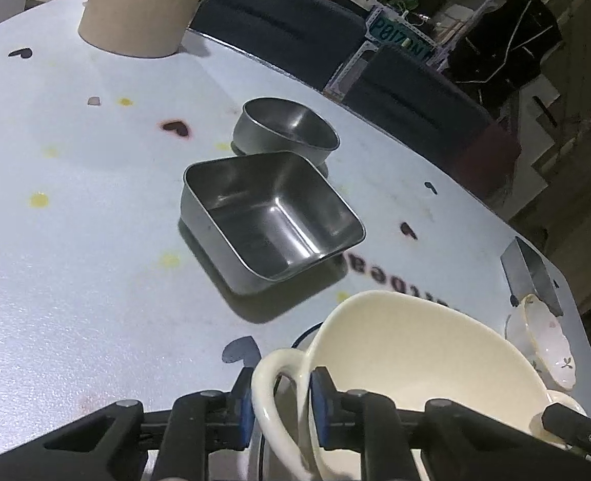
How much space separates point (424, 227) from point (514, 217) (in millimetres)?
2576

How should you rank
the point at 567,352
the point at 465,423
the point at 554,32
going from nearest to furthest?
1. the point at 465,423
2. the point at 567,352
3. the point at 554,32

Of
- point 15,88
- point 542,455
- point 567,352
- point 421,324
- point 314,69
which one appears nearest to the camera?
point 542,455

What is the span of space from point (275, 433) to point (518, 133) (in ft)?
7.906

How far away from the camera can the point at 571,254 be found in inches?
95.30

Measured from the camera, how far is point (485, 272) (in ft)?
1.698

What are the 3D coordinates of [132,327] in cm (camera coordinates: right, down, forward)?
(-10.0, 5.1, 21.5)

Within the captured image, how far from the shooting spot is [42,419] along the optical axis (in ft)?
0.500

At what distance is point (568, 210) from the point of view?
2.428m

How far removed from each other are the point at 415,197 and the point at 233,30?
653 millimetres

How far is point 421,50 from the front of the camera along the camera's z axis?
181.6cm

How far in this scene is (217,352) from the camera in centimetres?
23.5

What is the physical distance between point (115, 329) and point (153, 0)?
372 millimetres

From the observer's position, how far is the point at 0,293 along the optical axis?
17.9 cm

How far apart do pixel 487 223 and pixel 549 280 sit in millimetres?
157

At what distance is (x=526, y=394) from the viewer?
202 millimetres

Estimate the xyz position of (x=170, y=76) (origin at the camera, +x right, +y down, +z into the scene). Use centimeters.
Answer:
(-14.7, -20.1, 41.7)

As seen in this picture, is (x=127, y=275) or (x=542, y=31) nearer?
(x=127, y=275)

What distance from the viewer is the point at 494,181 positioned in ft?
6.857

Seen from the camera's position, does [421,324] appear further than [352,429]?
Yes

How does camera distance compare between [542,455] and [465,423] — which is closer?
[542,455]

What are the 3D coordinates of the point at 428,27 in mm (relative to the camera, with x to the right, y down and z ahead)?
(727, -1201, 1805)

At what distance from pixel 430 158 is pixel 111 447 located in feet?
3.655
